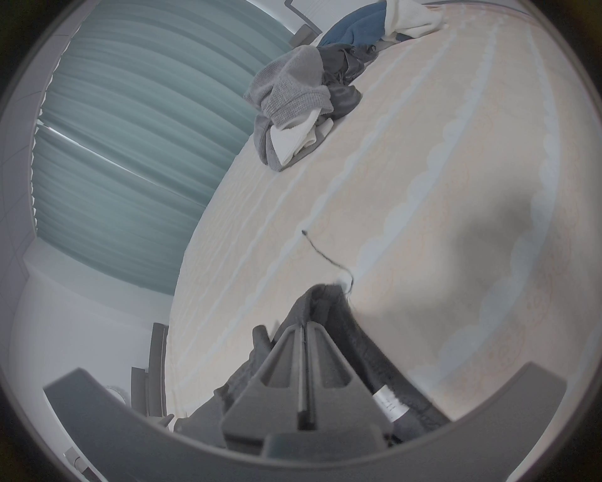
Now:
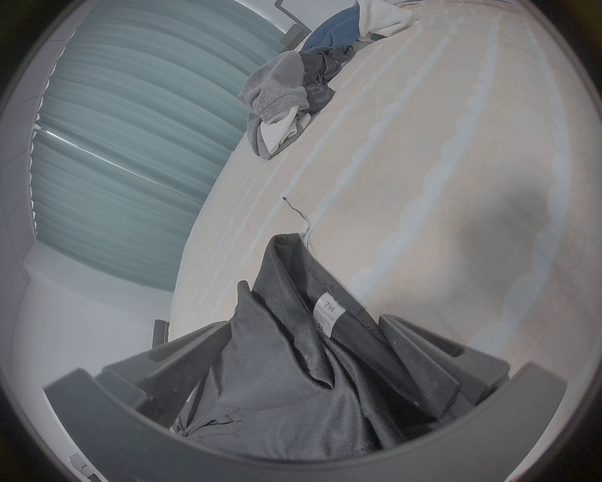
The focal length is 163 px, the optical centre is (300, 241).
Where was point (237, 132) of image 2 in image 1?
[242, 135]
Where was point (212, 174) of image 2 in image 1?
[215, 177]
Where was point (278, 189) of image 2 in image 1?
[294, 216]
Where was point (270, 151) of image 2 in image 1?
[282, 162]
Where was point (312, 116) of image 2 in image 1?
[335, 122]
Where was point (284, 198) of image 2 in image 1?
[303, 231]
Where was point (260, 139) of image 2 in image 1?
[270, 146]
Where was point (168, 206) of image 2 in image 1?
[169, 209]
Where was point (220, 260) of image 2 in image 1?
[221, 287]
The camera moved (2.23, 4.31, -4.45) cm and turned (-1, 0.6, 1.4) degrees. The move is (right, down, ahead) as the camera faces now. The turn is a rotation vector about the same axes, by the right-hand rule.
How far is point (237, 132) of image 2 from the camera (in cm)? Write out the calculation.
In image 1: (242, 135)
Lens distortion: too large to triangulate
Estimated depth ≈ 118.9 cm
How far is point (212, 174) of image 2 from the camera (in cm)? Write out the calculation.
In image 1: (215, 177)
Lens distortion: too large to triangulate
Estimated depth ≈ 133.2 cm
